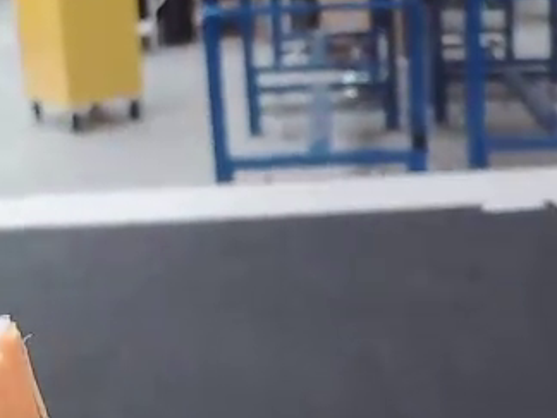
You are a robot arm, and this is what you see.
the point at (35, 135) camera depth - 17 ft
estimated 3D distance, the point at (90, 110) to the point at (35, 135) - 2 ft
distance camera to the point at (90, 110) - 18 ft
the point at (532, 116) depth estimate - 16 ft
the point at (439, 209) range from camera - 3 ft
the point at (327, 298) distance from viewpoint - 3 ft
camera range to the point at (303, 114) - 17 ft
distance between the point at (532, 116) and the point at (439, 209) - 13 ft
